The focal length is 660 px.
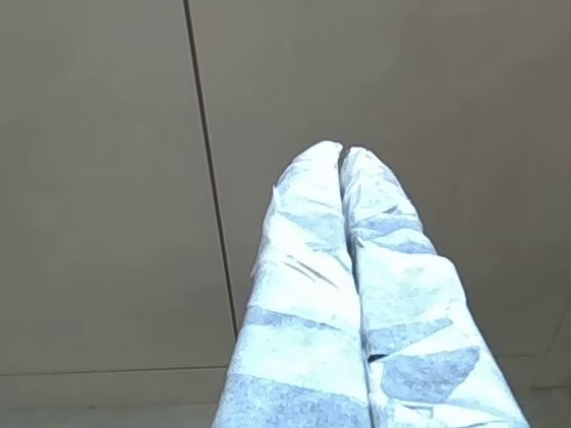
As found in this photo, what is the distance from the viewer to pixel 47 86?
67.4 centimetres

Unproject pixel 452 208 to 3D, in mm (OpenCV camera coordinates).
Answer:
(203, -8, 823)

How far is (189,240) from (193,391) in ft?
1.252

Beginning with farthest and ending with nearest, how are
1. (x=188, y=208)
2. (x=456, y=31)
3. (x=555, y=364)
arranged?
1. (x=555, y=364)
2. (x=188, y=208)
3. (x=456, y=31)

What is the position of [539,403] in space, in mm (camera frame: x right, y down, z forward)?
(425, 315, 1131)

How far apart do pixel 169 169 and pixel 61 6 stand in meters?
0.218

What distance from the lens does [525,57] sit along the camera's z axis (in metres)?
0.671

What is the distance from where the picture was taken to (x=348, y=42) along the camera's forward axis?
2.140 feet

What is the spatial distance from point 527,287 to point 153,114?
0.570m

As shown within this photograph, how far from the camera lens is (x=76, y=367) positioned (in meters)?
1.057

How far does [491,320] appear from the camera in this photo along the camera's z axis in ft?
3.259

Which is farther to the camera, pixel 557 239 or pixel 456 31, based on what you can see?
pixel 557 239

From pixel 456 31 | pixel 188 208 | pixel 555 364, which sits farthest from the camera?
pixel 555 364

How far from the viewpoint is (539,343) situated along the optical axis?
3.434ft

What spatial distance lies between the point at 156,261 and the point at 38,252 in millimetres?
149

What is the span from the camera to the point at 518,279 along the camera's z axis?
0.928 metres

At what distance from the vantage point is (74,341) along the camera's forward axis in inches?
39.50

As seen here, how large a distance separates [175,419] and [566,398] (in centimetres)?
65.8

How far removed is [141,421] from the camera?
44.70 inches

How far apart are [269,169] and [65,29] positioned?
0.852 ft

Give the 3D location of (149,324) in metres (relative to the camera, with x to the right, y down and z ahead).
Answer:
(-0.198, 0.160, 0.981)

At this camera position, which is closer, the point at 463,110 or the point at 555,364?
the point at 463,110

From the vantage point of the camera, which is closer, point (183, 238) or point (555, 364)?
point (183, 238)
